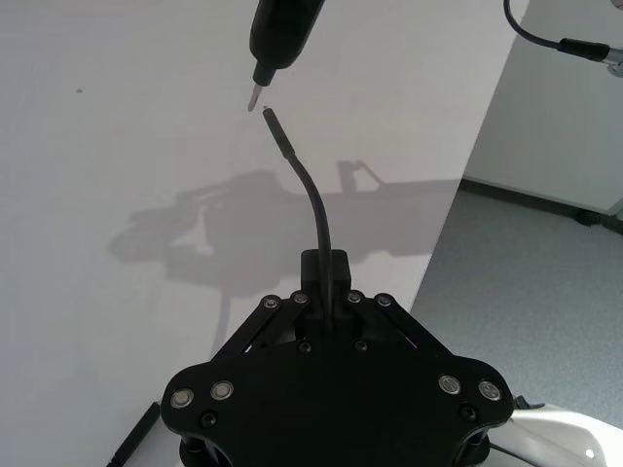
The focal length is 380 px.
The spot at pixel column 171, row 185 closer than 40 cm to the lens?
yes
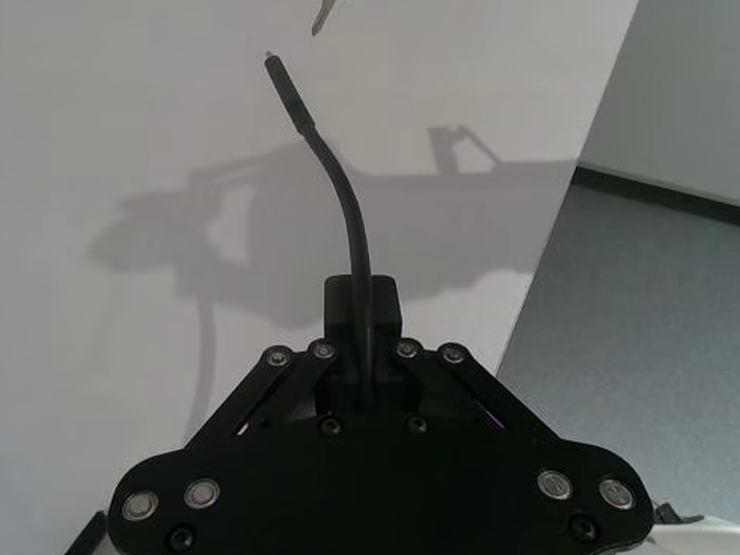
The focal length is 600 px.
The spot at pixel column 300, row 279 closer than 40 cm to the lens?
yes
